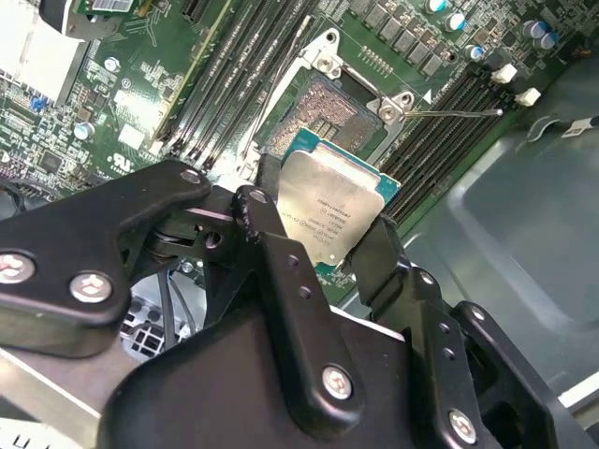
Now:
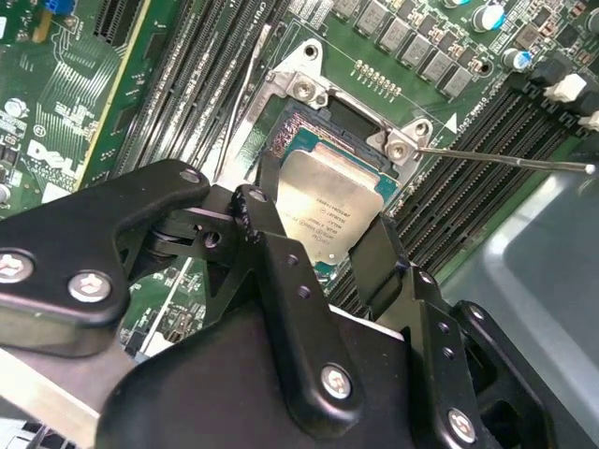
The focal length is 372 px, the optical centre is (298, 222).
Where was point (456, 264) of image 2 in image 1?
[427, 206]
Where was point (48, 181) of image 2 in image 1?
[125, 123]
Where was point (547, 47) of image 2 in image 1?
[495, 45]
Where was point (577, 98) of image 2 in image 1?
[510, 81]
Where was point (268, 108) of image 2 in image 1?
[297, 76]
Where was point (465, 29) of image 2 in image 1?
[439, 29]
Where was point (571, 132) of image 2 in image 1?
[509, 106]
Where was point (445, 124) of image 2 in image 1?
[423, 97]
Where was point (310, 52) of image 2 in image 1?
[330, 38]
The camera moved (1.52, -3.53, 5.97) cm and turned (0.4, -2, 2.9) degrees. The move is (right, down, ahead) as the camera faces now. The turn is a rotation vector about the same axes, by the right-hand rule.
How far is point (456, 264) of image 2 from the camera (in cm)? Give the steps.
Match in image 1: (427, 206)
Lens distortion: small
Without the rotation = (427, 206) rotated by (-0.4, 2, -2.9) degrees = (441, 201)
Shift in y = 201 − 264 = -63 px
Pixels from centre = 201 − 222 = -21 px
Depth = (focal length × move down − pixels from centre × move ahead) / shift = (372 × (-3.53) − (-21) × 5.97) / (-63) = (-1313.16 − (-125.37)) / (-63) = -1187.79 / (-63) = 18.9 cm
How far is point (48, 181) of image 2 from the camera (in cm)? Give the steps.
Match in image 1: (125, 123)
Lens distortion: small
Without the rotation = (125, 123) rotated by (-0.4, 2, -2.9) degrees = (136, 136)
Shift in x = 136 − 48 = 88 px
Pixels from centre = 136 − 298 = -162 px
Depth = (focal length × move right − pixels from centre × move ahead) / shift = (372 × 1.52 − (-162) × 5.97) / 88 = (565.44 − (-967.14)) / 88 = 1532.58 / 88 = 17.4 cm
